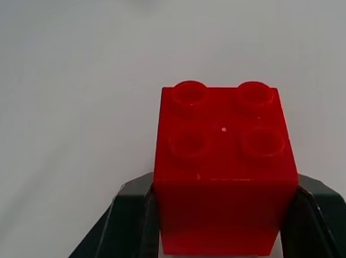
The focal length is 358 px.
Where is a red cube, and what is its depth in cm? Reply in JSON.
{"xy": [224, 167], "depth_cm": 7.7}
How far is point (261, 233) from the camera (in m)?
0.090
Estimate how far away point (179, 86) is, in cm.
9.3
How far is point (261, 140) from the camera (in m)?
0.080
